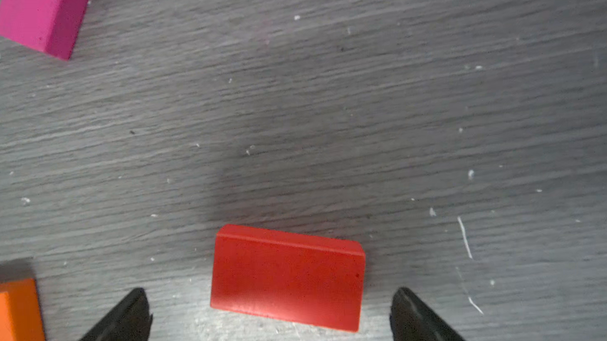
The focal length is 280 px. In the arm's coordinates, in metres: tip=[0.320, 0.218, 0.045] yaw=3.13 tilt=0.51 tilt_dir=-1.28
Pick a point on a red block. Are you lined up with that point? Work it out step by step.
Red block: pixel (291, 277)
Spot straight below the gripper: (283, 279)
Error right in the image ≈ 0.003 m
Error up in the image ≈ 0.001 m
Image right, in the arm's axes = (cos(yaw), sin(yaw)) = (cos(3.13), sin(3.13)) = (-1.000, 0.012)
Image up, in the arm's axes = (-sin(yaw), cos(yaw)) = (-0.012, -1.000)
Move = error right × image right + error up × image up = 0.003 × (-1.000, 0.012) + 0.001 × (-0.012, -1.000) = (-0.003, -0.001) m
Target = tip + move = (0.320, 0.218) + (-0.003, -0.001) = (0.317, 0.217) m
Length of the move = √((-0.003)² + (-0.001)²) = 0.003 m
Lined up (within 0.02 m)? 0.003 < 0.02, so yes
